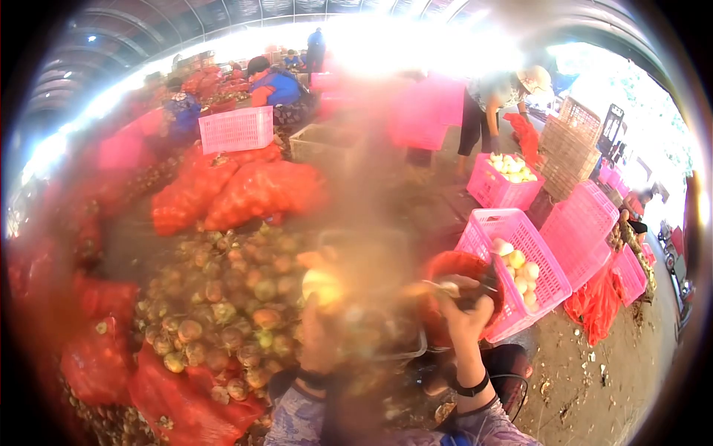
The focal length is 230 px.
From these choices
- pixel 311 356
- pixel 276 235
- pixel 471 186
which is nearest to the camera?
pixel 311 356

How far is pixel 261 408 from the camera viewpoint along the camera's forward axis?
53.1 centimetres

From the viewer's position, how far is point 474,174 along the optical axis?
1351 mm

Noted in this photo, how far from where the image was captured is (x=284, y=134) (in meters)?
2.089

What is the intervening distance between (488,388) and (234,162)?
1528 mm

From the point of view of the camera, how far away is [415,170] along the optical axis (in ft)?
4.865

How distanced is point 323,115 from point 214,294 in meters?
2.144

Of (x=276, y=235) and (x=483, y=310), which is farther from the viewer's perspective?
(x=276, y=235)

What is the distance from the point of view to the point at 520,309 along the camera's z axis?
1.906 feet

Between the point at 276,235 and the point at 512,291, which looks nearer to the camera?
the point at 512,291

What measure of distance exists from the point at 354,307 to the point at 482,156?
49.07 inches

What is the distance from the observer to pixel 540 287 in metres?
0.761

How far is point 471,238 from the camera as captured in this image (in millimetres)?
885

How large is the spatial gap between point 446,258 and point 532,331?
30.17 inches

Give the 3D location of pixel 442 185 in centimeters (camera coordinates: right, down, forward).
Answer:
(61.8, -29.2, 148.2)

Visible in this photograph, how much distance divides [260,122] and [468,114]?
58.80 inches

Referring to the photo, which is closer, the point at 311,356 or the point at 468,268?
the point at 311,356

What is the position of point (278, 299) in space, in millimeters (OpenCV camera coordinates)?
(-299, 288, 853)

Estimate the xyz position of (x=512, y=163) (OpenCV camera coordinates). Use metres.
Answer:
(1.023, -0.412, 1.157)

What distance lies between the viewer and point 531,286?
2.588 ft

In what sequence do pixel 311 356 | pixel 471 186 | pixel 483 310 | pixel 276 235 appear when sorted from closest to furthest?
pixel 483 310 → pixel 311 356 → pixel 276 235 → pixel 471 186

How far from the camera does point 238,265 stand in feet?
2.827

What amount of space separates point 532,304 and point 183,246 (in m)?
1.840
